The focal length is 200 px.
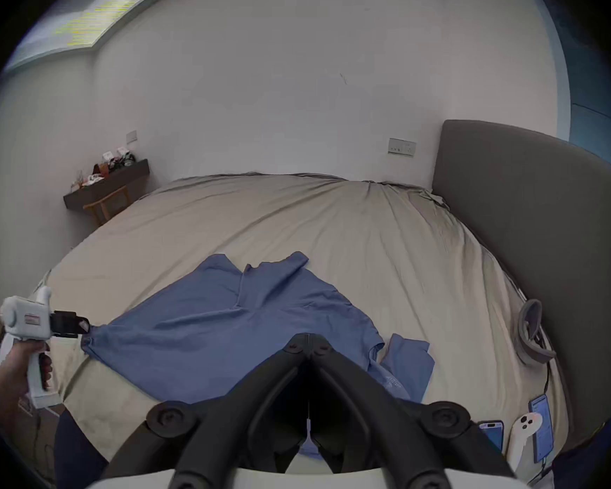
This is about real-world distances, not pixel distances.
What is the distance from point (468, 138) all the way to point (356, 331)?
1.045 metres

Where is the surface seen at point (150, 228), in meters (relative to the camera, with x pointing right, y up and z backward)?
(-0.679, 0.079, -0.704)

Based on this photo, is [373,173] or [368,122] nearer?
[368,122]

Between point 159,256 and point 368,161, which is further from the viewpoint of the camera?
point 368,161

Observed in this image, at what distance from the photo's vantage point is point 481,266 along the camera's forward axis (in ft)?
1.637

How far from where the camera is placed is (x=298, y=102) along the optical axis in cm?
102.7

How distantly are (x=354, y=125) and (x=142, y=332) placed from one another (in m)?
1.347

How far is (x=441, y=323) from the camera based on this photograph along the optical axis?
0.346 m

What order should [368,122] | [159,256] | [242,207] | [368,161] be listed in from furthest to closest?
1. [368,161]
2. [368,122]
3. [242,207]
4. [159,256]

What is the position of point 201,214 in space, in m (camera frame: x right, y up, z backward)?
(-0.453, 0.135, -0.790)

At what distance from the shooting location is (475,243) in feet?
2.025

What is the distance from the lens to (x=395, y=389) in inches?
9.33

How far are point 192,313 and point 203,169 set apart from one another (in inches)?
51.99

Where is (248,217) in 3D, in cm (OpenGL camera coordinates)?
(-22.0, 10.4, -74.8)

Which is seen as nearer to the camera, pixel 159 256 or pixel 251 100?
pixel 159 256

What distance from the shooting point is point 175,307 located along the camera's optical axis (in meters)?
0.378

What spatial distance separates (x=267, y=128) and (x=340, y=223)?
2.885ft

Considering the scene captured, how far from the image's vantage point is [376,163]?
1172 millimetres

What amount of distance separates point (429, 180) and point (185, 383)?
1.540 metres

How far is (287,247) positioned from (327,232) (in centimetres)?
15.2

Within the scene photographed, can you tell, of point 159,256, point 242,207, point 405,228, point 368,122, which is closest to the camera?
point 159,256

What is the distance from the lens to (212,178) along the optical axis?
4.205ft

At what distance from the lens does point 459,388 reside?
22.0 centimetres
